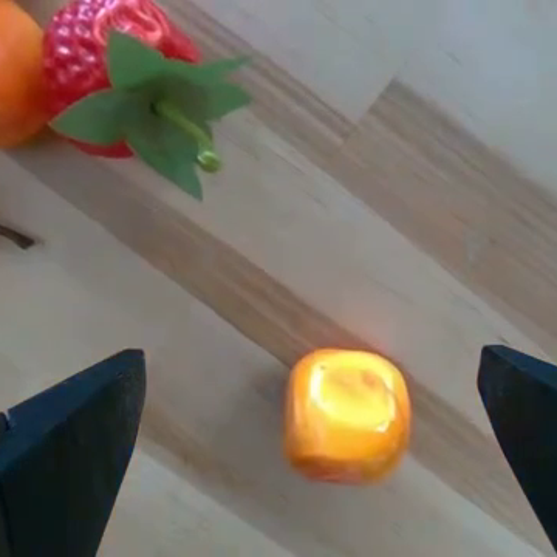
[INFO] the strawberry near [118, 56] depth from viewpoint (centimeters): 8.3
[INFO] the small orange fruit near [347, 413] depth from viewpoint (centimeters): 10.6
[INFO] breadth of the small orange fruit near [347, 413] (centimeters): 2.7
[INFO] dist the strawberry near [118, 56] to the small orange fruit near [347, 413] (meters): 0.081
